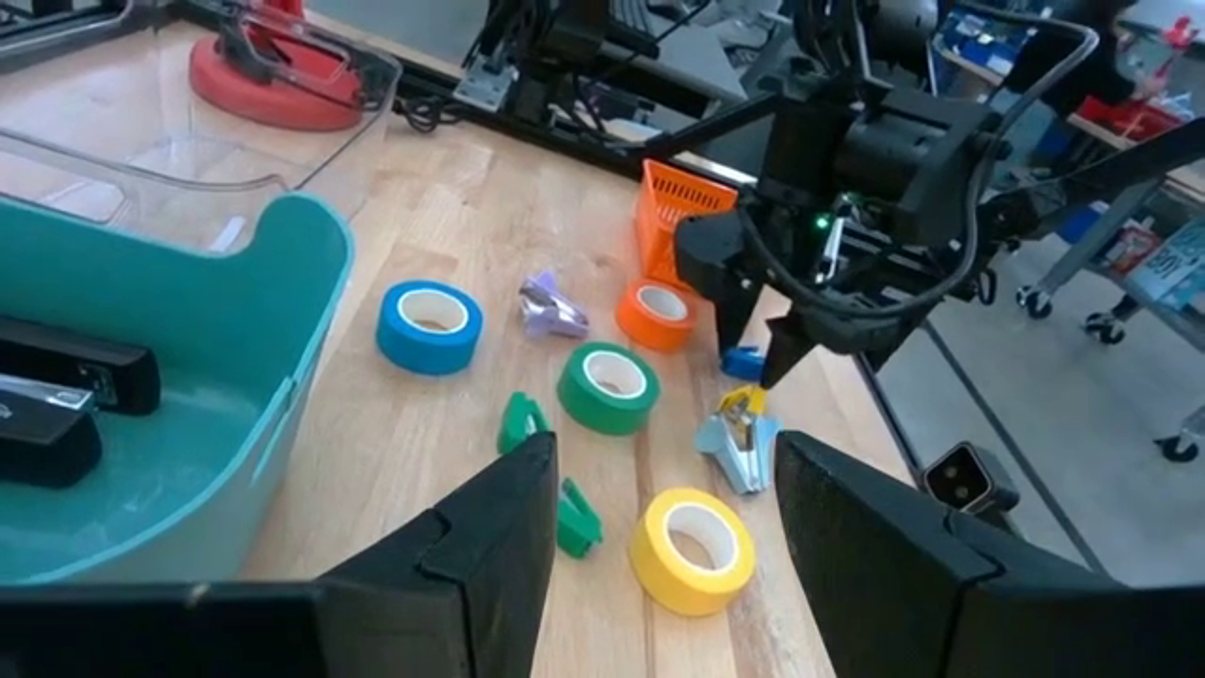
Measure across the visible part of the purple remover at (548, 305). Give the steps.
Physical span ~ 4.1 cm
Endpoints: (520, 305), (577, 305)
Span in pixels = 577 - 520 = 57 px
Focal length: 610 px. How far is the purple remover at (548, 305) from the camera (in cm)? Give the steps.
Distance from the camera = focal length * physical span / span in pixels = 610 * 4.1 / 57 = 43.9 cm
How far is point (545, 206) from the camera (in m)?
0.594
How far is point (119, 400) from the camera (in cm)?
26.8
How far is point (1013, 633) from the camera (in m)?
0.052
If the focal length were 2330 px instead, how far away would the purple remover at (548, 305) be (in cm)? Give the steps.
Distance from the camera = focal length * physical span / span in pixels = 2330 * 4.1 / 57 = 167.6 cm
